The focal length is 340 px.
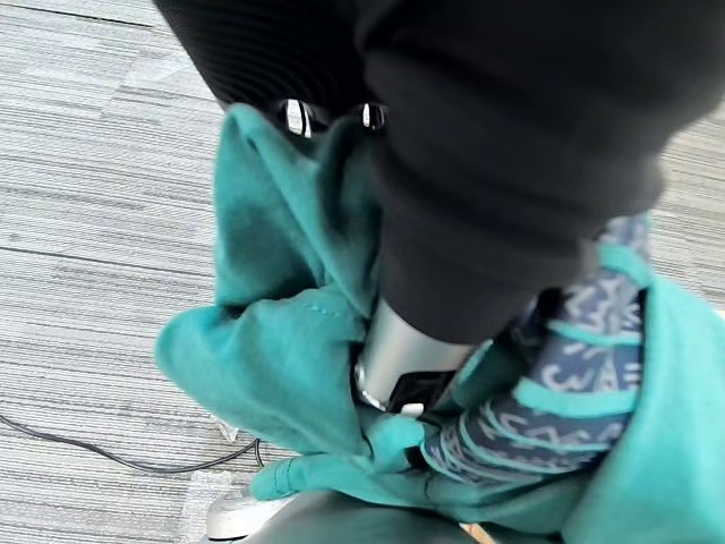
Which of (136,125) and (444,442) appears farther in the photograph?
(136,125)

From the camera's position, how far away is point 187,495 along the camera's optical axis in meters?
0.550

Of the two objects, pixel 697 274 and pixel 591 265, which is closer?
pixel 591 265

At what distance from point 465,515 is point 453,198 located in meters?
0.111

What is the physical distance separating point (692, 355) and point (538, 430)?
0.043 m

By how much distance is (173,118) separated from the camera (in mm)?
838

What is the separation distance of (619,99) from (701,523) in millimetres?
109

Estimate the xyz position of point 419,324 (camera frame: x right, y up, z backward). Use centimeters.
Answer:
(1.1, -1.0, -7.8)

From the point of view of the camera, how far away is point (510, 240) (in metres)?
0.062

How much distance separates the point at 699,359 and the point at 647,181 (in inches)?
2.24

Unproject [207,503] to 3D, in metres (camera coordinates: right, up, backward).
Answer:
(-0.264, -0.355, -0.550)

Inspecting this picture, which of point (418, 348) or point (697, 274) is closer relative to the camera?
point (418, 348)

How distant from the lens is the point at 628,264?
0.077 m

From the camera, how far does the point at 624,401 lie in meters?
0.085

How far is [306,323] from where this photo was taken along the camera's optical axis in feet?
0.281

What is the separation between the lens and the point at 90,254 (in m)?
0.684

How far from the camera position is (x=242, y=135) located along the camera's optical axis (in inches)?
3.23
